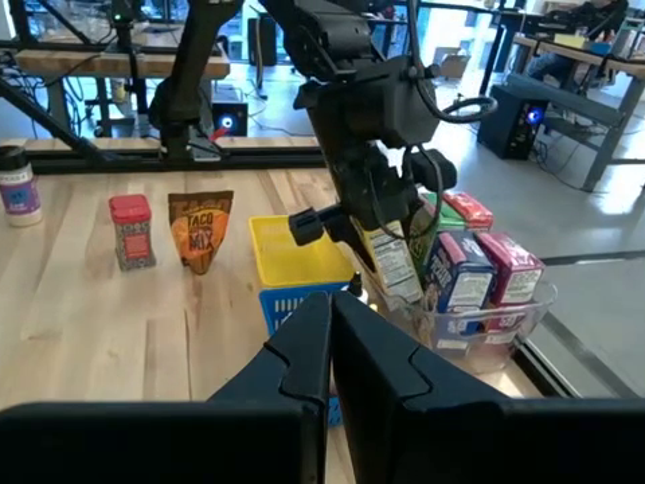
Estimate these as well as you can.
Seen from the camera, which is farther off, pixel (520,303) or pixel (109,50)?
My answer is pixel (109,50).

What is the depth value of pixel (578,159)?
Estimated at 3.34 meters.

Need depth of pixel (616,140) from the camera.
That's 2.87 meters.

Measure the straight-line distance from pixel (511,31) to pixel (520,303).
3.92 meters or so.

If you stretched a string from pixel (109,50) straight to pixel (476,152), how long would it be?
Roughly 2.77 meters.

